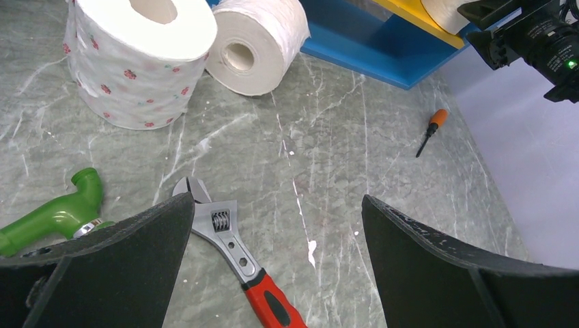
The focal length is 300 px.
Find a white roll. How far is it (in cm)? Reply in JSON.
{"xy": [139, 41], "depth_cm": 22.0}
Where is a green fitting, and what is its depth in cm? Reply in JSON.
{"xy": [69, 212], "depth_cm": 22.6}
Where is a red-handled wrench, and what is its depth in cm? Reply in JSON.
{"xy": [214, 227], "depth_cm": 29.8}
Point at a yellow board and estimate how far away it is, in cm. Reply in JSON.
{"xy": [418, 18], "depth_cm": 48.4}
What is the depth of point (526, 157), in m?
0.682
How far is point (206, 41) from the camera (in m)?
0.255
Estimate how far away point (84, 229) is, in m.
0.225
